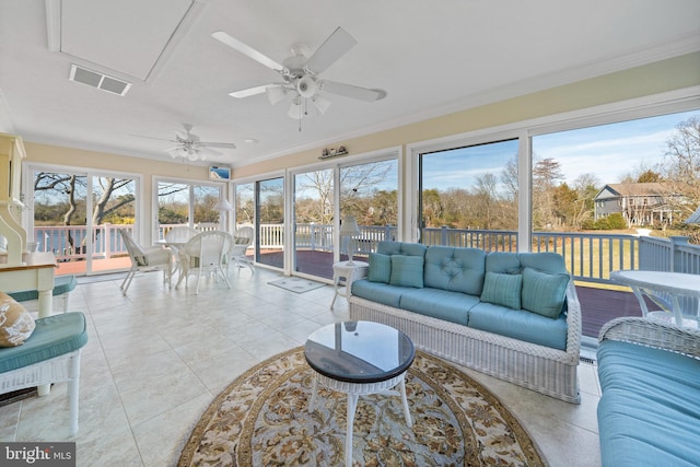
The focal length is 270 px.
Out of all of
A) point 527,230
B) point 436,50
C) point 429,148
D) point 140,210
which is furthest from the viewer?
point 140,210

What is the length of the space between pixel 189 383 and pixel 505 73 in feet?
12.4

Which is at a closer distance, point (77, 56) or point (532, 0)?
point (532, 0)

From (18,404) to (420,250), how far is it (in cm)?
326

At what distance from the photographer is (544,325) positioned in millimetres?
1856

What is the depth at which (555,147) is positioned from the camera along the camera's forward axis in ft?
9.41

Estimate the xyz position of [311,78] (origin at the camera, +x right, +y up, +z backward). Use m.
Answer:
(-0.29, 1.18, -2.07)

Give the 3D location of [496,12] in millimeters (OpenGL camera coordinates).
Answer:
(988, 1495, -1841)

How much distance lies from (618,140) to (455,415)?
2.92 metres

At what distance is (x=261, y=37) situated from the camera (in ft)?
6.88

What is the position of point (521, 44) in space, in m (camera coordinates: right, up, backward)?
(1.37, 1.51, -2.18)

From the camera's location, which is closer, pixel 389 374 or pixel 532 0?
pixel 389 374

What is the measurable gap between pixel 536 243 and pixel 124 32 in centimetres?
432

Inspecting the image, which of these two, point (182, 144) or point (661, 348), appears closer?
point (661, 348)

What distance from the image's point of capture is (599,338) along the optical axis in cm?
163

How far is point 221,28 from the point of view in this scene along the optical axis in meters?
2.02

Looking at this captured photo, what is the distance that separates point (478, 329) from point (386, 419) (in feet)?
3.22

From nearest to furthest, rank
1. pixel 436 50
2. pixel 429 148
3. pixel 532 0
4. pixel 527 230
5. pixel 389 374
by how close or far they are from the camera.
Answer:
pixel 389 374 < pixel 532 0 < pixel 436 50 < pixel 527 230 < pixel 429 148

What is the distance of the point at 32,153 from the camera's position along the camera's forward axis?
4.64m

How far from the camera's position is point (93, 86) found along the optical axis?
285 cm

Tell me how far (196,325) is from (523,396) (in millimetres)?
3059

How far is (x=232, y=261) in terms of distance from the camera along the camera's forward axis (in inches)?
257

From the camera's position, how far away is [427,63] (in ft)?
8.07
